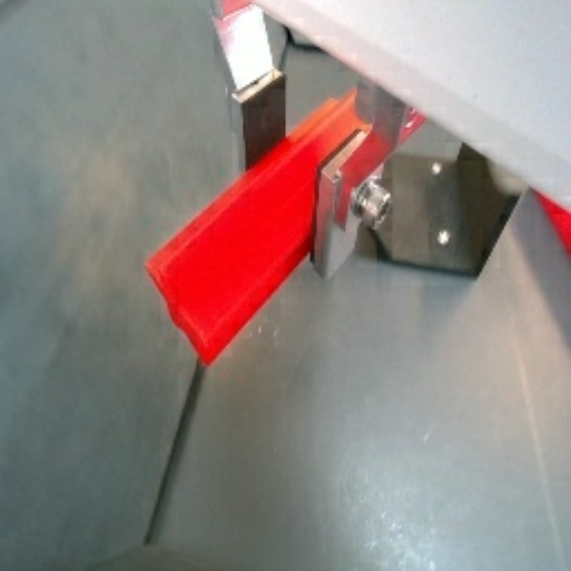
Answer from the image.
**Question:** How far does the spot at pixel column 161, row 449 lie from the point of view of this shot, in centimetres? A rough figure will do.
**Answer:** 23 centimetres.

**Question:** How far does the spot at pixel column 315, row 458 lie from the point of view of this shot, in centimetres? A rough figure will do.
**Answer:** 24 centimetres.

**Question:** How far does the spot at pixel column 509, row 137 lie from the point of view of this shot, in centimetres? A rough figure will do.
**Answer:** 5 centimetres.

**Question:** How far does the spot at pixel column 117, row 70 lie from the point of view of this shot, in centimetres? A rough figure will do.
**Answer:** 28 centimetres.

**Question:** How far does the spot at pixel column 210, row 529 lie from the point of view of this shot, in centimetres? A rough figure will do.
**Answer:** 22 centimetres.

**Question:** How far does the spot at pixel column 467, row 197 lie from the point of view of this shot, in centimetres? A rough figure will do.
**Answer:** 33 centimetres.

